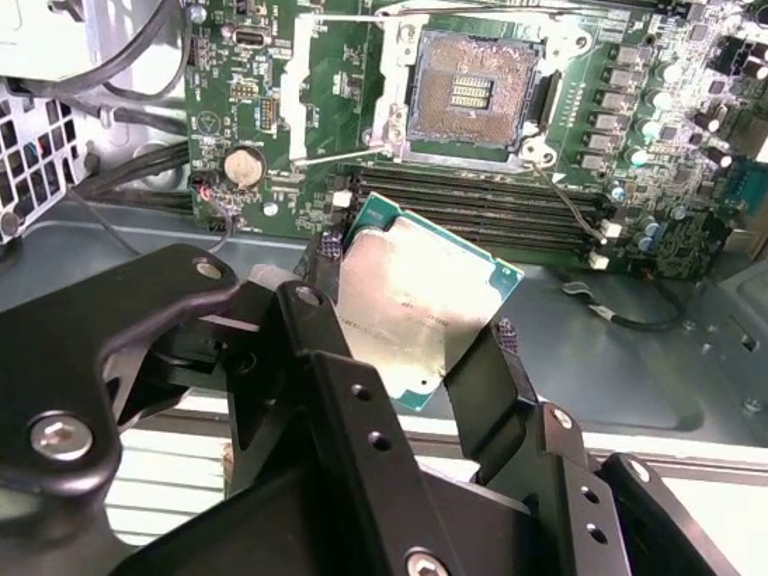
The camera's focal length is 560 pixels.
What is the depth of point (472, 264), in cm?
14.8
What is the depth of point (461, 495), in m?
0.090
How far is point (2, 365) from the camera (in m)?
0.070
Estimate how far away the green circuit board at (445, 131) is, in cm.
29.1
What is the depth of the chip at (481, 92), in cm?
28.0
